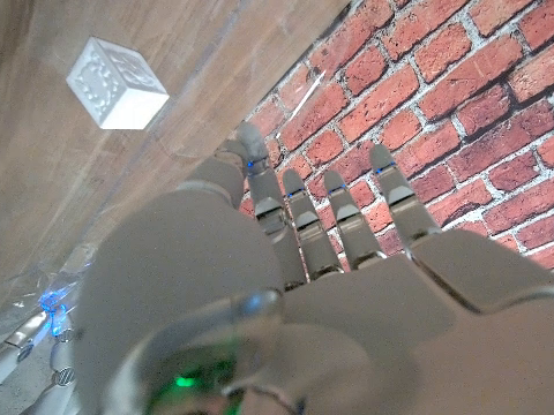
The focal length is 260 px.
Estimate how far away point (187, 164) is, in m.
0.649
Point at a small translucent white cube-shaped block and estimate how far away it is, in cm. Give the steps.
Pixel: (114, 84)
Edges: (85, 106), (144, 62)
Apparent span = √((144 - 85)² + (106 - 62)²) = 74 px
Physical span ≈ 7.0 cm
Depth = focal length · physical span / apparent span = 260 · 7.0 / 74 = 24.6 cm
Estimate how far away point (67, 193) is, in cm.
40.4
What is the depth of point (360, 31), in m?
0.522
